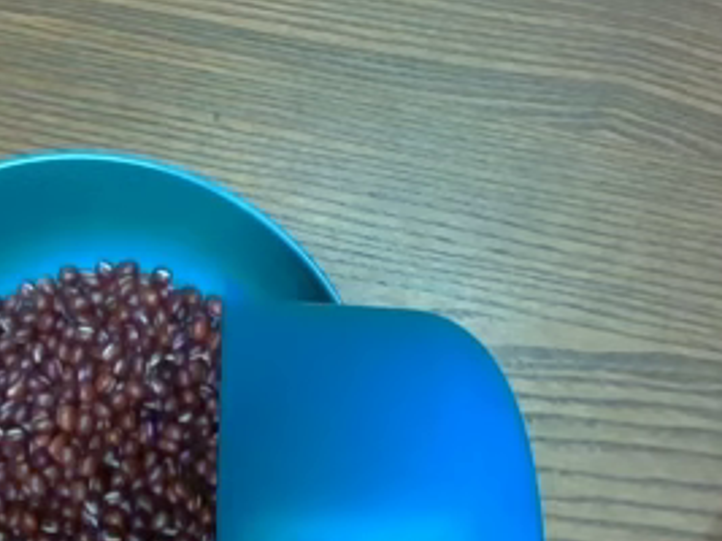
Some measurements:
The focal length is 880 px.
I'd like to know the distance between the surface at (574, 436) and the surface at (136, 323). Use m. 0.173 m
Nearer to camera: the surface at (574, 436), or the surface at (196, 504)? the surface at (196, 504)
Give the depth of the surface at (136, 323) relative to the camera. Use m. 0.274 m
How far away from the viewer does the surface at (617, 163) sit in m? 0.363 m
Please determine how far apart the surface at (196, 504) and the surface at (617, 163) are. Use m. 0.213 m
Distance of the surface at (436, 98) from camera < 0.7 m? yes
